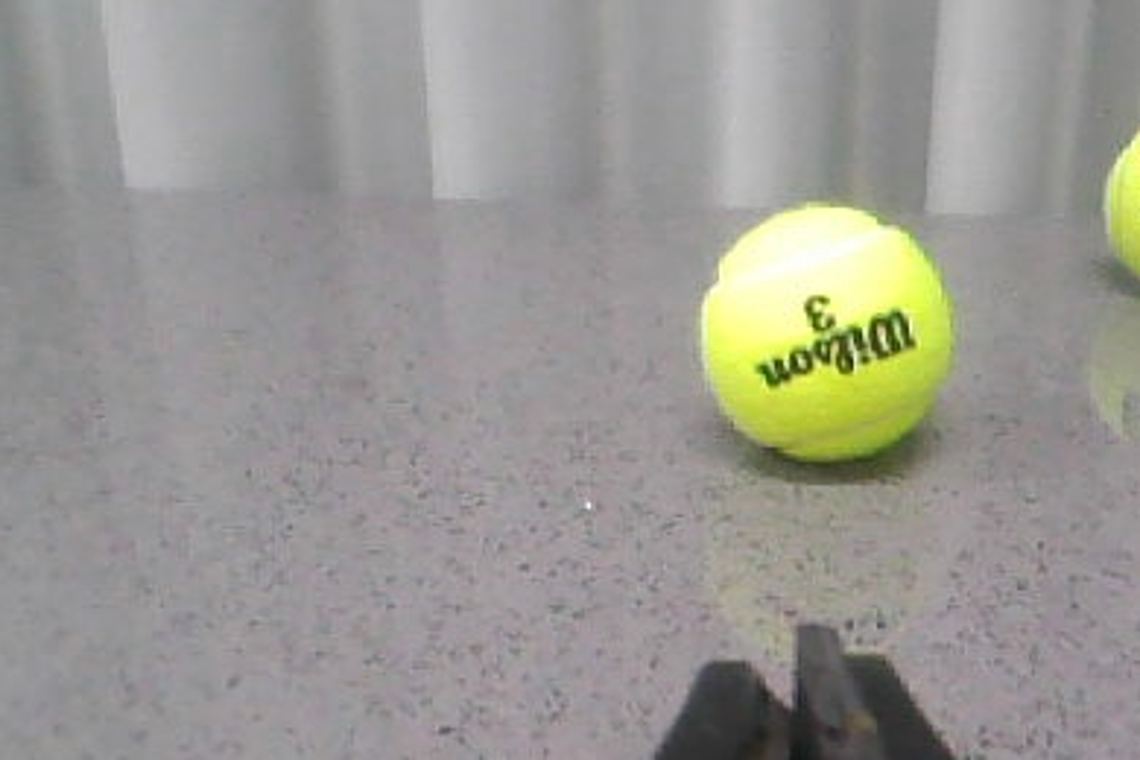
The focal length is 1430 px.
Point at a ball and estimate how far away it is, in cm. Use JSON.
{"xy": [828, 334], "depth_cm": 36.4}
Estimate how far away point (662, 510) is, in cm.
37.0
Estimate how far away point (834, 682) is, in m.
0.114
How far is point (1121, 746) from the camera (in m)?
0.275
